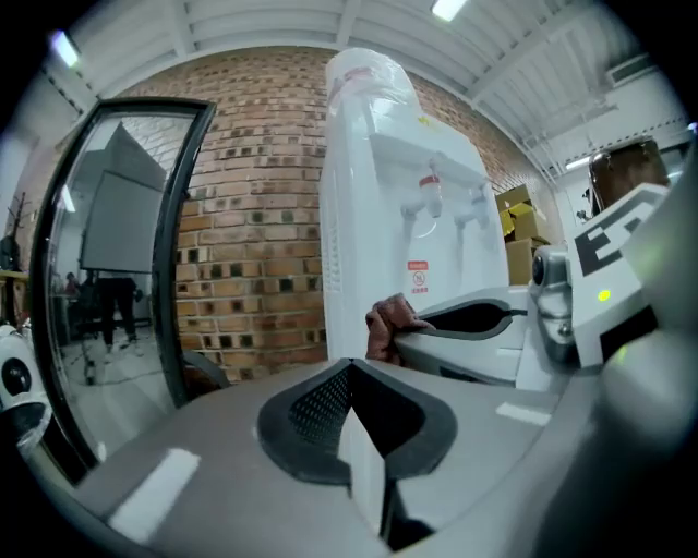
Looking at this photo, what's the depth of point [398, 279]? Answer in a sentence.
=> I'd say 19 centimeters.
Looking at this photo, what's the depth of point [314, 317]? Answer in a sentence.
=> I'd say 55 centimeters.
Looking at this photo, what's the depth of point [304, 166]? Answer in a sentence.
=> I'd say 56 centimeters.
Looking at this photo, what's the depth of point [263, 307]? Answer in a sentence.
=> I'd say 51 centimeters.
Looking at this photo, what's the depth of point [392, 131]? Answer in a sentence.
=> I'd say 17 centimeters.
Looking at this photo, what's the depth of point [250, 344]? Answer in a sentence.
=> I'd say 49 centimeters.
How far does the camera sit from point [236, 238]? Tell me briefly.
=> Maybe 49 centimeters.
